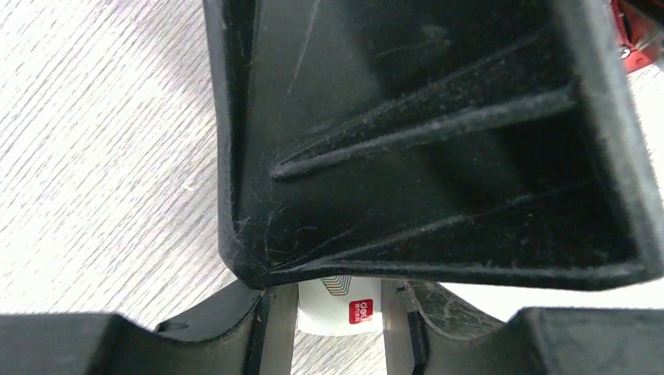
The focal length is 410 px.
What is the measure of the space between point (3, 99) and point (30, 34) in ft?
0.080

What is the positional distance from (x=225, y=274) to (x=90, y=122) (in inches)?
2.79

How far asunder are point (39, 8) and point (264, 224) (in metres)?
0.120

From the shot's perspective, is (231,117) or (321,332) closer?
(231,117)

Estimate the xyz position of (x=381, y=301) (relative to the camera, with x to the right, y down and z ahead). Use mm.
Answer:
(16, 37, 132)

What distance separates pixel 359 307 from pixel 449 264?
0.082 meters

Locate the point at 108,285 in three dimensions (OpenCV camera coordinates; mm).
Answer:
(-84, 37, 155)

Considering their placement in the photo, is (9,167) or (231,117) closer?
(231,117)

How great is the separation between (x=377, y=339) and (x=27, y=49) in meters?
0.160

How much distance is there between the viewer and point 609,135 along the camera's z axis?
1.44 inches

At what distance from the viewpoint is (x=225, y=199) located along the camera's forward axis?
0.260 ft

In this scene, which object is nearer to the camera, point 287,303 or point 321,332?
point 287,303

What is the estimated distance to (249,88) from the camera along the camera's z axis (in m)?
0.064

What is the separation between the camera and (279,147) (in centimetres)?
6.9

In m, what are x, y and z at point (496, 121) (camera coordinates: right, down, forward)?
(0.018, -0.007, 0.044)

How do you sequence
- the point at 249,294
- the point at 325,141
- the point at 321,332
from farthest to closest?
the point at 321,332 > the point at 249,294 > the point at 325,141

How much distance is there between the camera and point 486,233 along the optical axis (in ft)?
0.190

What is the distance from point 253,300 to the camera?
88 mm

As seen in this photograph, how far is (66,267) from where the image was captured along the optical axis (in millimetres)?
153

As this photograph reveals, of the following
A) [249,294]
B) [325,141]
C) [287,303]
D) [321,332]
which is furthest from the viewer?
[321,332]

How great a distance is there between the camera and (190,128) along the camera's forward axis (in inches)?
5.69

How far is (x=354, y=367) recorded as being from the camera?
16.0cm

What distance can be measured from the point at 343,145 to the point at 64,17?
0.129 meters
